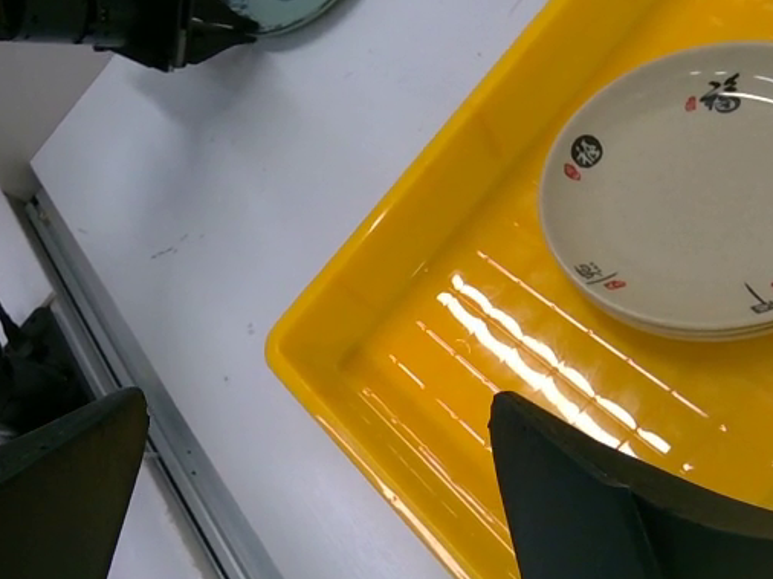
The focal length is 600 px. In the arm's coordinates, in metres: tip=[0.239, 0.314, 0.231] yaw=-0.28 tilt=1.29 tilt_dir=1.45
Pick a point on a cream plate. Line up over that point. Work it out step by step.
Cream plate: at (677, 193)
Going straight down, the gripper lands at: (515, 488)
Offset right in the picture ~ 0.104 m
Offset up in the picture ~ 0.141 m
Picture right, in the arm's axes = (cos(yaw), sin(yaw)) = (cos(-0.28), sin(-0.28)) = (0.961, -0.276)
Picture up, in the arm's axes = (-sin(yaw), cos(yaw)) = (0.276, 0.961)
Move = offset right * picture right + offset up * picture up = 0.104 * (0.961, -0.276) + 0.141 * (0.276, 0.961) = (0.139, 0.107) m
New position = tip + move = (0.239, 0.314) + (0.139, 0.107) = (0.378, 0.421) m
Length of the move = sqrt(0.139**2 + 0.107**2) = 0.175 m
Already lined up (within 0.02 m)? 0.175 >= 0.02, so no
